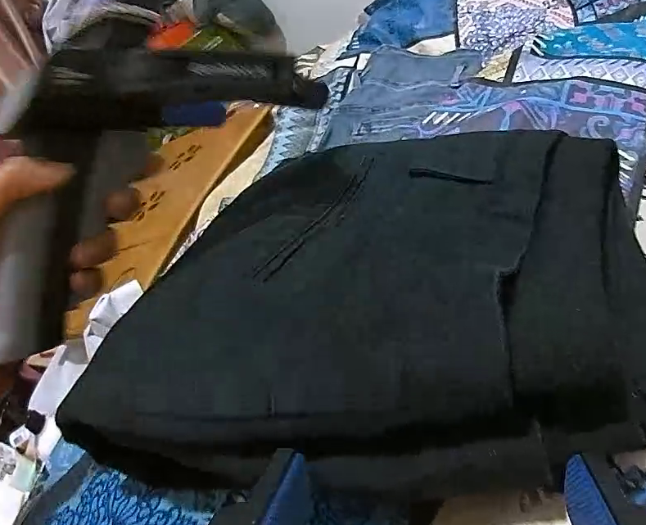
- Of the two, the spot at pixel (160,427) and the spot at pixel (570,350), which one is farther back?
- The spot at pixel (160,427).
- Which sits closer to the camera, the spot at pixel (185,422) or the spot at pixel (631,46), in this frame?
- The spot at pixel (185,422).
- How far away does the spot at pixel (105,78) sit from the point where this was shot, in inches?
- 7.6 inches.
